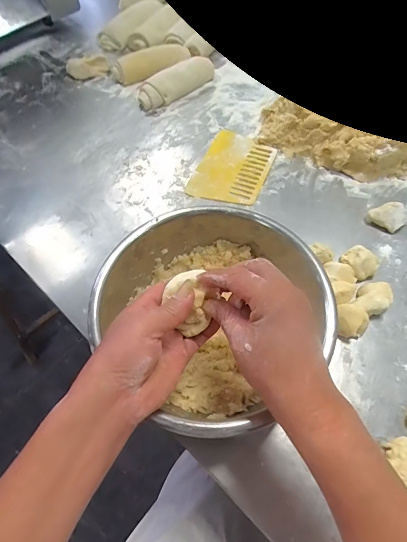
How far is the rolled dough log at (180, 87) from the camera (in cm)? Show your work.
Opposite edges: (138, 102), (212, 62)
True span: about 16.9 cm
Span in the image = sqrt((212 - 138)^2 + (102 - 62)^2) = 84 px
Focal length: about 350 px
Distance = focal length * true span / span in the image = 350 * 16.9 / 84 = 70.4 cm
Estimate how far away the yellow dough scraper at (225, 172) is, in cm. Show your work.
Opposite edges: (246, 137), (217, 201)
True span: about 12.1 cm
Span in the image = sqrt((246 - 217)^2 + (201 - 137)^2) = 70 px
Distance = focal length * true span / span in the image = 350 * 12.1 / 70 = 60.5 cm
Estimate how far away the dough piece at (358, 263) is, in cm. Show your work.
Opposite edges: (347, 250), (373, 275)
True span: about 5.1 cm
Span in the image = sqrt((373 - 347)^2 + (275 - 250)^2) = 36 px
Distance = focal length * true span / span in the image = 350 * 5.1 / 36 = 49.6 cm
